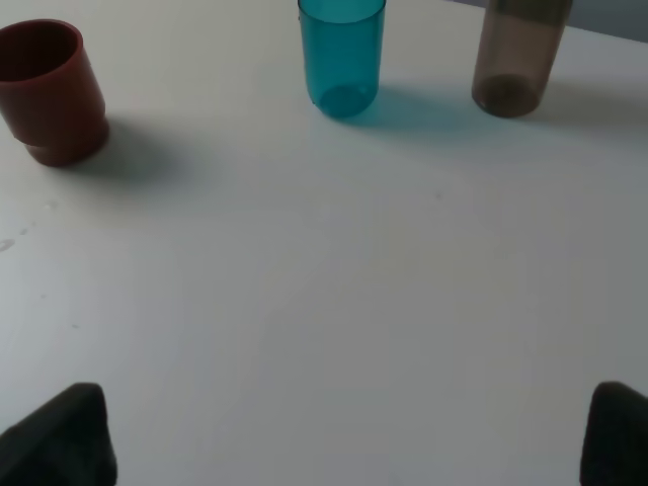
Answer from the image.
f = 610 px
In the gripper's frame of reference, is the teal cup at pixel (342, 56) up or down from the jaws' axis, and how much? up by 3.2 cm
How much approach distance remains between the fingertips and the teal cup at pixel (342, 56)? 31.6 cm
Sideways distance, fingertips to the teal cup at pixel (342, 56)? right by 1.8 cm
